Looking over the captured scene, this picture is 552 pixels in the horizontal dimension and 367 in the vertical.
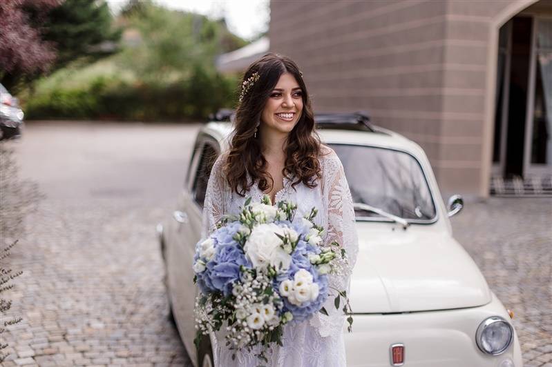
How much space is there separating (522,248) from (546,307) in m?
2.34

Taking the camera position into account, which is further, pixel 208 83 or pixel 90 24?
pixel 208 83

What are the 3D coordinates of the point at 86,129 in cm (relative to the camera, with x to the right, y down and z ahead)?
(-870, -249, 2972)

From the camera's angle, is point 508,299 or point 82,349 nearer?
point 82,349

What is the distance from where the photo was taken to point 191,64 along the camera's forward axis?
36.5m

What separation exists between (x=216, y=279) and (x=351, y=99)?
13.2 meters

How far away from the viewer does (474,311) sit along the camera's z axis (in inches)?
131

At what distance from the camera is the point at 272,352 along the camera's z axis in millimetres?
2682

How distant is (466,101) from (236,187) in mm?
9766

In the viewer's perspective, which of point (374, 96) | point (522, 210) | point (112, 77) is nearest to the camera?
point (522, 210)

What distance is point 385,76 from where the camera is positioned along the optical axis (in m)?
13.6

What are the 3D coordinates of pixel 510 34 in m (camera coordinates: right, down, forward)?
(4.85, -3.07, 13.35)

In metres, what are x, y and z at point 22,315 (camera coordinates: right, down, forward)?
(-2.23, 1.16, 5.69)

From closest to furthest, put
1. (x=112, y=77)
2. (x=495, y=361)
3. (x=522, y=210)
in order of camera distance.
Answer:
(x=495, y=361), (x=522, y=210), (x=112, y=77)

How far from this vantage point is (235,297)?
2.37m

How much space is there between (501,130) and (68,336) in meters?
11.0

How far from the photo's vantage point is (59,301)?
6168 mm

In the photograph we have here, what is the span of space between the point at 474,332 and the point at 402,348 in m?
0.41

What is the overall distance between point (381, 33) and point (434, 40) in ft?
6.41

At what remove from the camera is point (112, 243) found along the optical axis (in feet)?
28.1

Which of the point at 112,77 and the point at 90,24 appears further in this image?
the point at 112,77

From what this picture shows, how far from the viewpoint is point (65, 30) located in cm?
618

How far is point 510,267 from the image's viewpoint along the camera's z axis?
7340 millimetres
